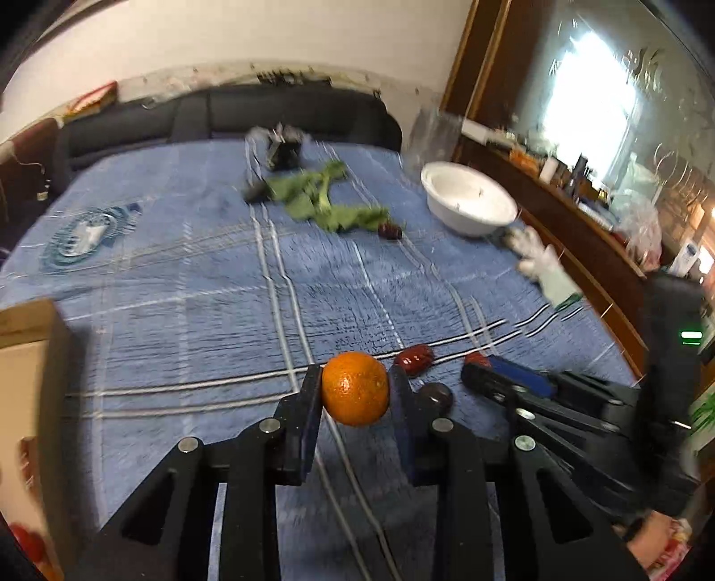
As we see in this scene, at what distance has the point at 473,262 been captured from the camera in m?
0.300

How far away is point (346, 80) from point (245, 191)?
1.243 metres

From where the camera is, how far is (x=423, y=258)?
0.289 meters

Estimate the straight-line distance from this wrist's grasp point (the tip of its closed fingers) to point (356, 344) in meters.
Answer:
0.063

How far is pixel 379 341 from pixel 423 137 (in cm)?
38.1

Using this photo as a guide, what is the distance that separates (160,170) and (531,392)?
1.772ft

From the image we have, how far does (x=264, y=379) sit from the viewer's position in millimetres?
159

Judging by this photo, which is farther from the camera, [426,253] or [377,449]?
[426,253]

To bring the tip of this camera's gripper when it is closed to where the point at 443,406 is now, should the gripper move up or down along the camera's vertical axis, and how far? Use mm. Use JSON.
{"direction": "down", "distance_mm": 31}

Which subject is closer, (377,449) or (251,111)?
(377,449)

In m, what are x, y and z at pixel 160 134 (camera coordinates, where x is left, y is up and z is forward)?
(0.837, 0.710, 0.784)

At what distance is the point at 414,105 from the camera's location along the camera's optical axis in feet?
4.009

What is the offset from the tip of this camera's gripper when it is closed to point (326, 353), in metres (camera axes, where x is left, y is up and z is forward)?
(0.020, -0.001, 0.052)

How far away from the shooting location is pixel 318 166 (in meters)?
0.406

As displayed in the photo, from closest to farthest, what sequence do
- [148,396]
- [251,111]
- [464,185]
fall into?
[148,396] < [464,185] < [251,111]

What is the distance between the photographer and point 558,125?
2.268ft

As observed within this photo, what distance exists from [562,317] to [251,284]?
14.03 inches

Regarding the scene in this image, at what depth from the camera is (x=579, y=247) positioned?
1.694 feet

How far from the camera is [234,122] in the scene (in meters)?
0.887

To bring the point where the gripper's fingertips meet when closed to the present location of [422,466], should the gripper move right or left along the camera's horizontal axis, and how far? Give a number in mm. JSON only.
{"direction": "right", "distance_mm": 18}

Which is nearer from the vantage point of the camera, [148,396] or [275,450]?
[275,450]

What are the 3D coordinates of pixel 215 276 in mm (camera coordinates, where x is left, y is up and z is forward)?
(114, 20, 203)

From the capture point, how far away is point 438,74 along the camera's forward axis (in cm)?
110.8

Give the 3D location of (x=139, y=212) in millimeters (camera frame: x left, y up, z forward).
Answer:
(266, 109, 246)

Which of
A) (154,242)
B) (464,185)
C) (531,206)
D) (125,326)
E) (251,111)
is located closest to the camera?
(125,326)

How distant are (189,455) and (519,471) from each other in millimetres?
91

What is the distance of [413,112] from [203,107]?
1.082 meters
